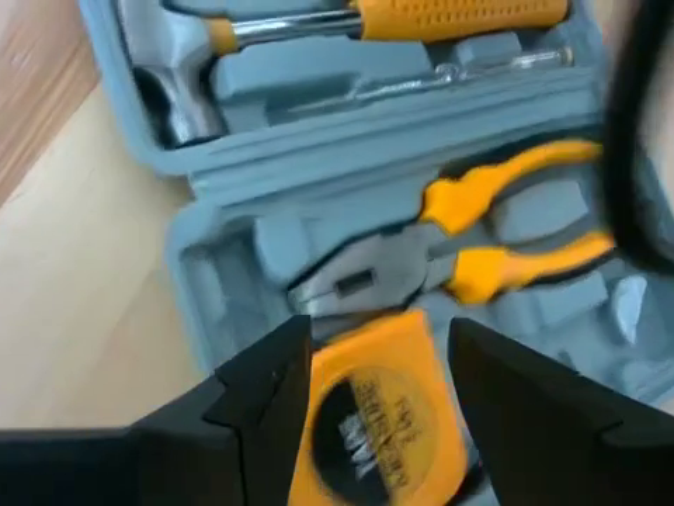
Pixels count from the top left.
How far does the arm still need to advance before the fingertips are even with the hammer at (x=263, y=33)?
About 62 mm
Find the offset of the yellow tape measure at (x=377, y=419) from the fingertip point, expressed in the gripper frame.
Left by 2 mm, down by 27 mm, forward by 3 mm
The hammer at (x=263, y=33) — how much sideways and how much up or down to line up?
Left by 37 mm, up by 73 mm
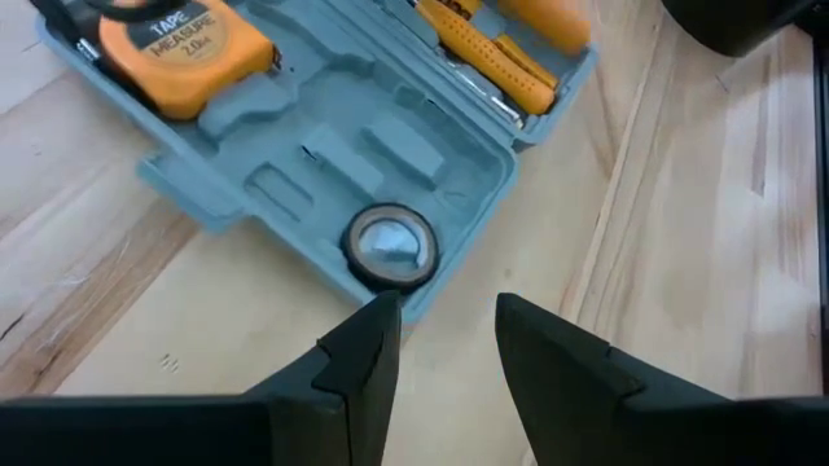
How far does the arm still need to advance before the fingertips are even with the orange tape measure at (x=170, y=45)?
About 101 mm
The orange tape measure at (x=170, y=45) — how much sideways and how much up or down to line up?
Left by 118 mm, up by 72 mm
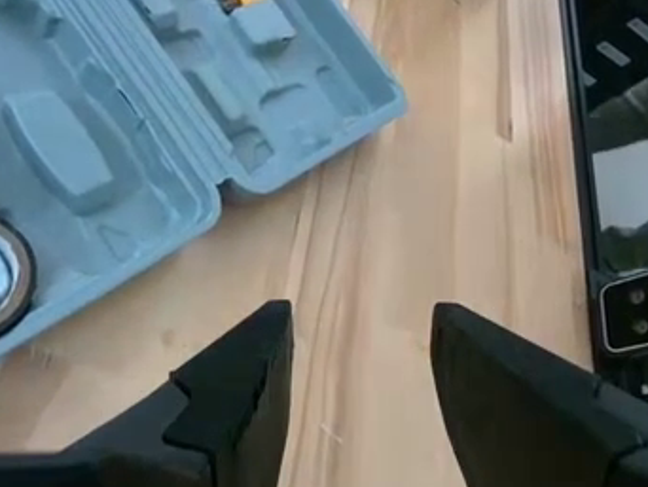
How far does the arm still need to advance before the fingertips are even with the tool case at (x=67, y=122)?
About 128 mm
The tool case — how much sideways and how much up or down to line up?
Left by 103 mm, up by 13 mm
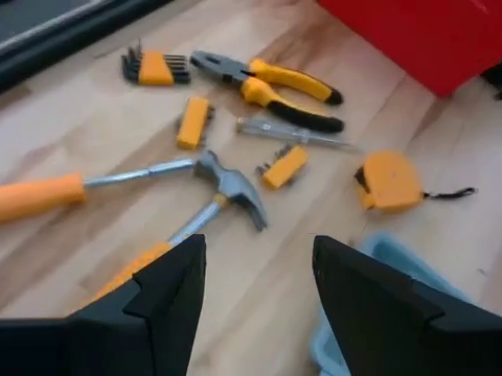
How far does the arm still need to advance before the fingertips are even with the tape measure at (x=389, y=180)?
About 201 mm
